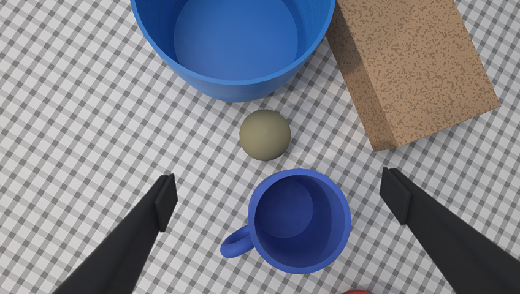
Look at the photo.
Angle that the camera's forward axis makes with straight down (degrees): 6 deg
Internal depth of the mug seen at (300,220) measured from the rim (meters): 0.084 m
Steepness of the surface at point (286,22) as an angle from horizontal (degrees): 0 deg
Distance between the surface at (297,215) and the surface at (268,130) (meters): 0.096 m
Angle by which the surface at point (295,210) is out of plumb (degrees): 90 deg
